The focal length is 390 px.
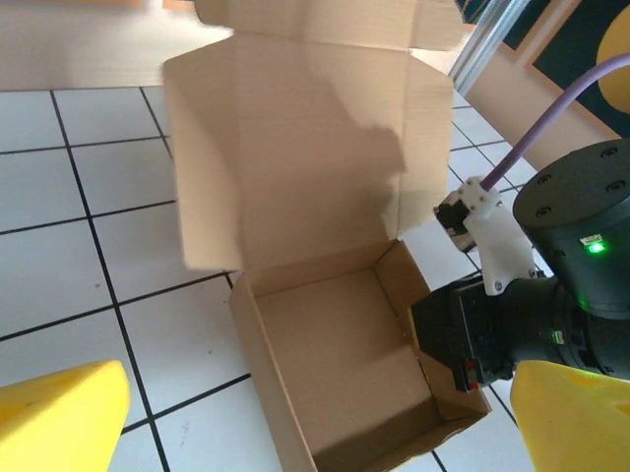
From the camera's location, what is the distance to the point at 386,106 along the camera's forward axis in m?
0.300

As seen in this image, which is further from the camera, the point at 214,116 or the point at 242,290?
the point at 242,290

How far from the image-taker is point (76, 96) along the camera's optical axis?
0.461m

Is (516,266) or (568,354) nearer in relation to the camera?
(568,354)

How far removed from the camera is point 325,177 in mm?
293

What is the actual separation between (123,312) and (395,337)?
0.250m

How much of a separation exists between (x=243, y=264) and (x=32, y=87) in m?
0.369

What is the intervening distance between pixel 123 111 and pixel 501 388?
0.529 m

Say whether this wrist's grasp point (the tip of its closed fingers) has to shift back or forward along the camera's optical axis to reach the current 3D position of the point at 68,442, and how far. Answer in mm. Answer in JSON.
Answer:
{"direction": "back", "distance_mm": 21}

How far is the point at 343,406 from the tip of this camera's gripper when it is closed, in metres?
0.264

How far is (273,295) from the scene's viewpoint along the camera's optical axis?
1.202ft

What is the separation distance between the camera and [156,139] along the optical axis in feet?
1.507

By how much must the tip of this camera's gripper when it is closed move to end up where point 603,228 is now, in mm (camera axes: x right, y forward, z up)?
(112, 56, 38)

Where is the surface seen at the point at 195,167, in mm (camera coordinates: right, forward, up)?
(-72, 238, 43)

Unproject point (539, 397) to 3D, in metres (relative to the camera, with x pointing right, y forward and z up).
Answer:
(0.049, 0.083, -0.034)

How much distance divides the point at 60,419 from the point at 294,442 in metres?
0.207

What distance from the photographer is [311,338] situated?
356mm

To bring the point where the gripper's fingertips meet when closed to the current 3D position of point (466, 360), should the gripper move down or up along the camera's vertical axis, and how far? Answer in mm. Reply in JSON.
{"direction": "down", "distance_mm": 43}

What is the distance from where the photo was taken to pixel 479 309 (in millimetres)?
244

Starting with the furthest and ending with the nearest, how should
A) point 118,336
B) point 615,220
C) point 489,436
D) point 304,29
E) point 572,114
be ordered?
point 572,114 → point 489,436 → point 118,336 → point 304,29 → point 615,220

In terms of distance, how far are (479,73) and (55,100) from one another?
2.413 feet

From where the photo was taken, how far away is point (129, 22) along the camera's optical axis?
439 mm

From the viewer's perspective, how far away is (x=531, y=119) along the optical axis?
2.351 feet

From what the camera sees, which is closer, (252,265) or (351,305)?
(252,265)

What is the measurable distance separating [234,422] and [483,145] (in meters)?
0.615

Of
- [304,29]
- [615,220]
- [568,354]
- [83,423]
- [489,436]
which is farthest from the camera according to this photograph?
[489,436]

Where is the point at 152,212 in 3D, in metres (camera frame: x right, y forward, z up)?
(-0.165, 0.397, 0.026)
